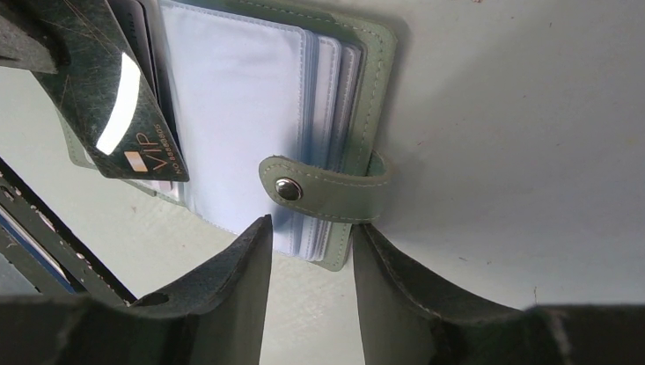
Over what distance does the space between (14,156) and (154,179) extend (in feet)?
0.487

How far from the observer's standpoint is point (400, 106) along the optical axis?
12.0 centimetres

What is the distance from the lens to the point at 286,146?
0.131 metres

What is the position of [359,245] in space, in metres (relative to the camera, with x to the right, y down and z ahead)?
(0.012, 0.020, 0.123)

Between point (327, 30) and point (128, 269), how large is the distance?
0.743 ft

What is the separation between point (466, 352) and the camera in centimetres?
4.7

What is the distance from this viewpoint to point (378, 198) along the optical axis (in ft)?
0.411

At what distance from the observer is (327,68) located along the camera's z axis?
0.112 m

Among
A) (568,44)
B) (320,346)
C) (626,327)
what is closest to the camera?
(626,327)

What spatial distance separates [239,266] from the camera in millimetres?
93

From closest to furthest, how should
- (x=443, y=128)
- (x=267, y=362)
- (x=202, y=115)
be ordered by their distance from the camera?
1. (x=443, y=128)
2. (x=202, y=115)
3. (x=267, y=362)

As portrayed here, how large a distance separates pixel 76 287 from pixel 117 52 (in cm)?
25.2

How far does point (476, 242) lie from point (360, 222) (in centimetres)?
4.2

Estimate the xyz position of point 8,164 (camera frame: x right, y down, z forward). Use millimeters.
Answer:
(-218, -13, 256)

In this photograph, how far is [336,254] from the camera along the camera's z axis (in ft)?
0.512

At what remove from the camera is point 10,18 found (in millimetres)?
130

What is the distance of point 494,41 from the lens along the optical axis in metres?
0.100

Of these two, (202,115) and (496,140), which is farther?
(202,115)

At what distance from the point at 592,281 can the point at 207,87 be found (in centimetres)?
14.4

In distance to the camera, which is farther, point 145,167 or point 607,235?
point 145,167

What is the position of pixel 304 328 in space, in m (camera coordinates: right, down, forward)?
(-0.010, 0.079, 0.205)

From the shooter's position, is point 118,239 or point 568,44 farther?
point 118,239

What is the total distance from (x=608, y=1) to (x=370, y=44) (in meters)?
0.056
